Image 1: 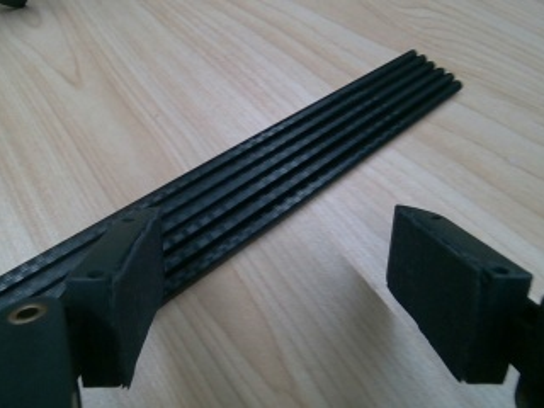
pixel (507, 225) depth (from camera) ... 0.128 metres
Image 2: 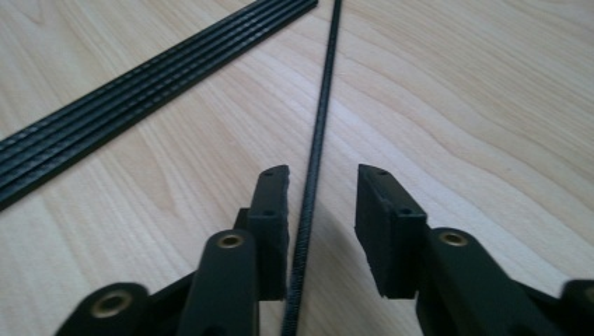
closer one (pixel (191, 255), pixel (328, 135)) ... pixel (191, 255)
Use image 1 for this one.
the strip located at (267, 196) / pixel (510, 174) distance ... 0.088 metres
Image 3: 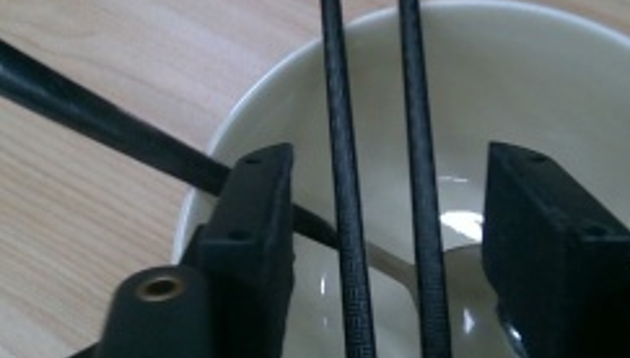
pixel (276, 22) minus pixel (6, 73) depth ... 0.124 metres
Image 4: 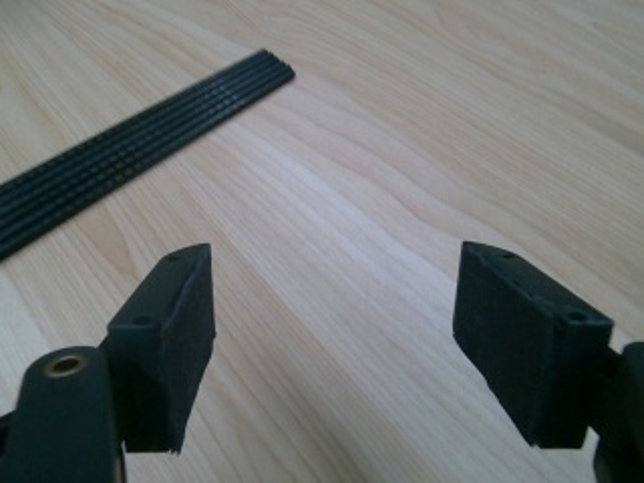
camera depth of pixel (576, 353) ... 0.071 metres
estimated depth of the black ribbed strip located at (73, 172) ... 0.191 metres
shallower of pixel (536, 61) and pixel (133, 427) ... pixel (133, 427)
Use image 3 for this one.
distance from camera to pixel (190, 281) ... 0.070 metres
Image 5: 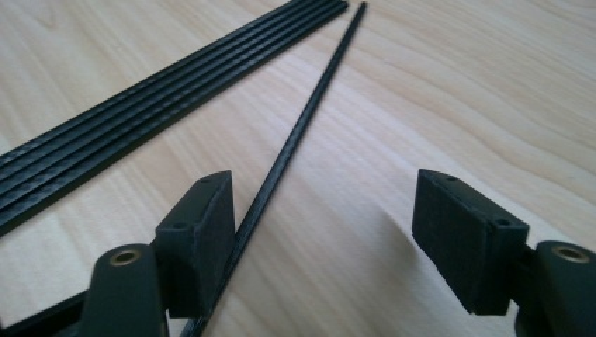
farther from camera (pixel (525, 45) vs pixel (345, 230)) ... pixel (525, 45)
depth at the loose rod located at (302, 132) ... 0.129 metres
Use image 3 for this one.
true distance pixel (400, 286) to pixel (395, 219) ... 0.019 metres
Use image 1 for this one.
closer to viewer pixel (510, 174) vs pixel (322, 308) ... pixel (322, 308)
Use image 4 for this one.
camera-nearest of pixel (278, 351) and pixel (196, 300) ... pixel (196, 300)
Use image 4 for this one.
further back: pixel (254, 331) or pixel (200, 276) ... pixel (254, 331)
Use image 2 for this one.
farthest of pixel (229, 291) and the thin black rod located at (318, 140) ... the thin black rod located at (318, 140)
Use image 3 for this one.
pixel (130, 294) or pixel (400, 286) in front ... pixel (130, 294)
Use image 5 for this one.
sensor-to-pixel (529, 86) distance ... 0.144 metres
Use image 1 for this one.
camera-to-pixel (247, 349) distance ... 0.102 metres
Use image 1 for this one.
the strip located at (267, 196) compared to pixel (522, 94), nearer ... the strip located at (267, 196)
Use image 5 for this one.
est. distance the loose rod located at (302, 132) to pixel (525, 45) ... 0.127 metres
